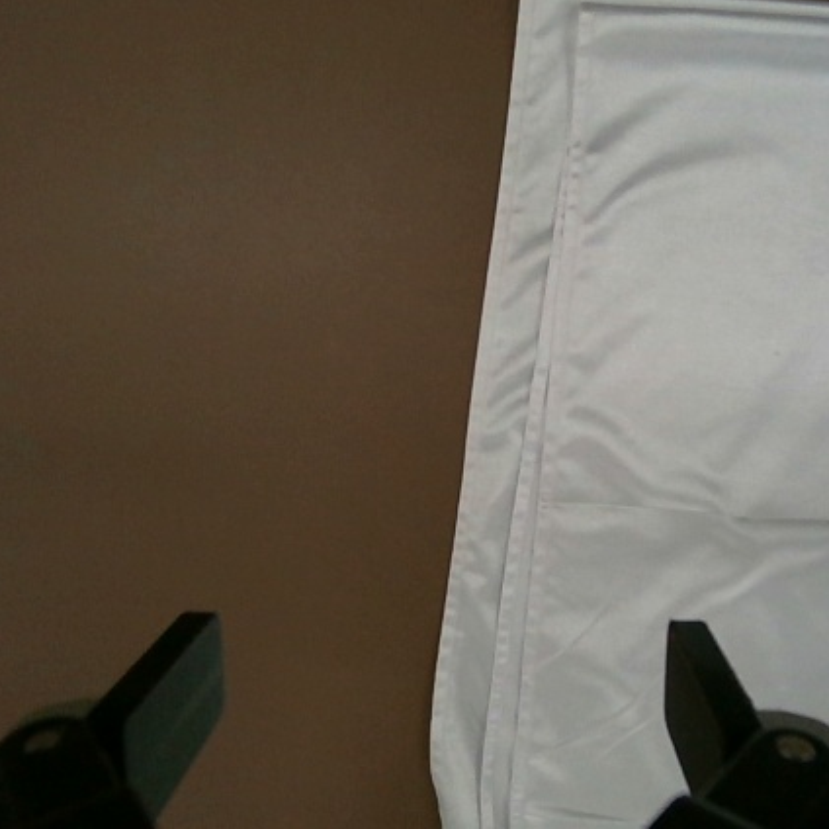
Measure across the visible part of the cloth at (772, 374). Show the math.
True size ≈ 51.3 cm
Edge pixels: (772, 705), (774, 0)
Apparent size = √((774 - 772)² + (705 - 0)²) = 705 px
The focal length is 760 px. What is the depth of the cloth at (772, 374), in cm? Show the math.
Depth = focal length × true size / apparent size = 760 × 51.3 / 705 = 55.3 cm
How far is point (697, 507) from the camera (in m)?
0.558
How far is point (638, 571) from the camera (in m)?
0.565
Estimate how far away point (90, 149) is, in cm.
56.8
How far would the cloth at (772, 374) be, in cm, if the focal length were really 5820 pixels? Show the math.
Depth = focal length × true size / apparent size = 5820 × 51.3 / 705 = 423.5 cm
